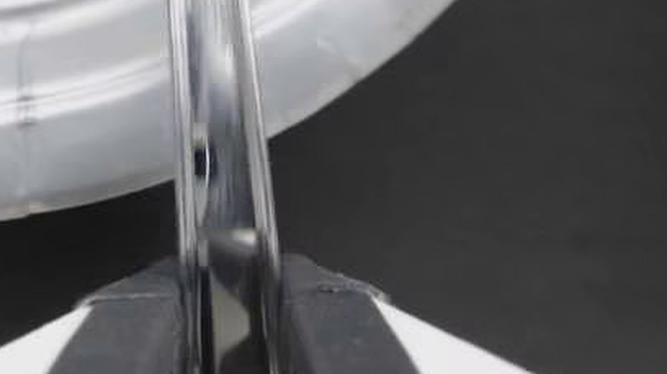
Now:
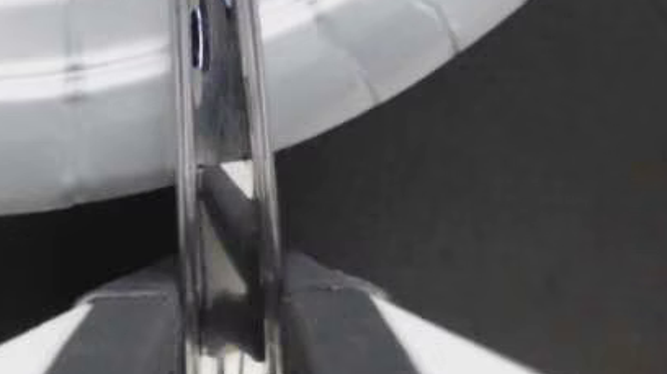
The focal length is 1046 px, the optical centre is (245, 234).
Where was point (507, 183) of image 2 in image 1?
[412, 193]
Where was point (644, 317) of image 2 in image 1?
[541, 311]
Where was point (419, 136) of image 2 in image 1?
[332, 153]
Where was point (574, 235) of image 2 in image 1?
[474, 239]
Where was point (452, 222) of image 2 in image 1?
[364, 228]
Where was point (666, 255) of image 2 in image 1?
[558, 256]
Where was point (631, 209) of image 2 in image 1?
[525, 215]
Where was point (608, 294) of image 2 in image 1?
[508, 291]
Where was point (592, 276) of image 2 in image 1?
[492, 275]
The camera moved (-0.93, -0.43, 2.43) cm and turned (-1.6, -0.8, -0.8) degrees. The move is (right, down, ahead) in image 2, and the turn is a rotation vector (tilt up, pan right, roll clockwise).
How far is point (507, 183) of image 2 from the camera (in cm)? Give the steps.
Same point in image 1: (412, 193)
Lens distortion: small
With the camera's turn undone = (412, 193) rotated by (1.6, 0.8, 0.8) degrees = (428, 166)
Parallax in x = 428 - 507 = -79 px
Pixels from centre = 428 - 245 = 183 px
Depth = (focal length * move right - pixels from centre * move ahead) / parallax = (1046 * (-0.93) - 183 * 2.43) / (-79) = (-972.78 - 444.69) / (-79) = -1417.47 / (-79) = 17.9 cm
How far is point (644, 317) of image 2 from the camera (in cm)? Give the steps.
Same point in image 1: (541, 311)
Lens distortion: small
With the camera's turn undone = (541, 311) rotated by (1.6, 0.8, 0.8) degrees = (555, 286)
Parallax in x = 555 - 644 = -89 px
Pixels from centre = 555 - 245 = 310 px
Depth = (focal length * move right - pixels from centre * move ahead) / parallax = (1046 * (-0.93) - 310 * 2.43) / (-89) = (-972.78 - 753.3) / (-89) = -1726.08 / (-89) = 19.4 cm
